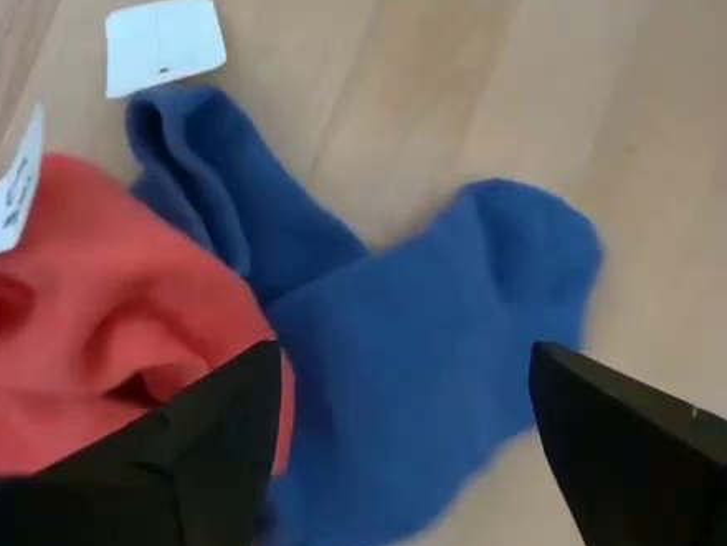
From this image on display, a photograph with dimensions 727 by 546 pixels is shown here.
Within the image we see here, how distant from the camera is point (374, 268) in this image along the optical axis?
172mm

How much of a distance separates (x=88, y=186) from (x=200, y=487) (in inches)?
4.28

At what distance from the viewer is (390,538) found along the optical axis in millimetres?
179

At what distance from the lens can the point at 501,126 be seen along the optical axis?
8.04 inches

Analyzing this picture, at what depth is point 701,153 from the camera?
0.217 metres

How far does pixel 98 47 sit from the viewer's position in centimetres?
18.3

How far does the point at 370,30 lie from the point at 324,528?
0.573 feet

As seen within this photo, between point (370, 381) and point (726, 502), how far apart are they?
0.392ft

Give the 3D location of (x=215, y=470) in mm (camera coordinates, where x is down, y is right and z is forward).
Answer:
(26, -19, 69)

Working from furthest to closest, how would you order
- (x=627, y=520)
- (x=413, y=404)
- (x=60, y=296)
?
(x=413, y=404)
(x=60, y=296)
(x=627, y=520)

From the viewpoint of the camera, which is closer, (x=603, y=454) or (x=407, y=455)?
(x=603, y=454)

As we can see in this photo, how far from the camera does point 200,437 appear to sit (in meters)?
0.065

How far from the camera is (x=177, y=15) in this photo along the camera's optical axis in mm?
181

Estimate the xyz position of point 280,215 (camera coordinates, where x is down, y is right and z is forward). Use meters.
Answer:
(-0.019, -0.027, 0.175)

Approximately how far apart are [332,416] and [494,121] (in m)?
0.124

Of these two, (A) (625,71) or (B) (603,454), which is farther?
(A) (625,71)

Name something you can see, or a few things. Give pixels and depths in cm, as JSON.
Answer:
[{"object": "red sock", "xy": [14, 335], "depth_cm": 13.5}, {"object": "blue sock", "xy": [408, 366], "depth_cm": 17.4}]

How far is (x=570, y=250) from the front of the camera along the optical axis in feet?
0.629
